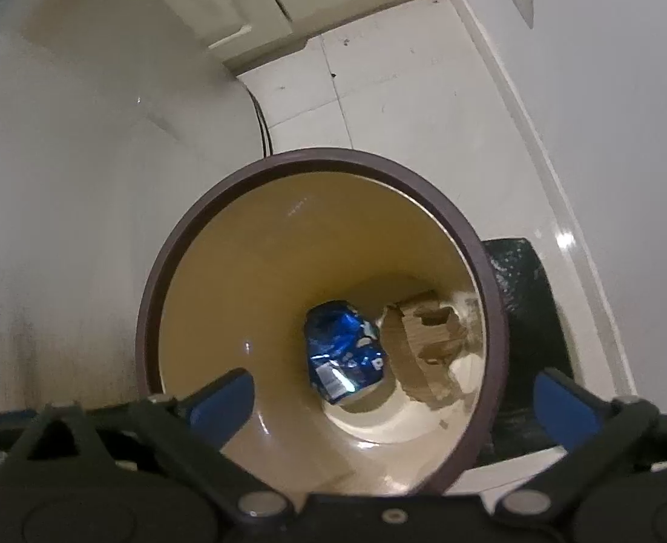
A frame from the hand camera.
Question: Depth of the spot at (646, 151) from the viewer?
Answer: About 0.333 meters

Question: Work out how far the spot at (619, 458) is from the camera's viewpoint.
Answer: About 0.060 meters

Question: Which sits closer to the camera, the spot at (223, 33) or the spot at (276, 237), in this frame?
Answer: The spot at (276, 237)

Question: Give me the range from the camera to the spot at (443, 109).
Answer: About 0.809 meters

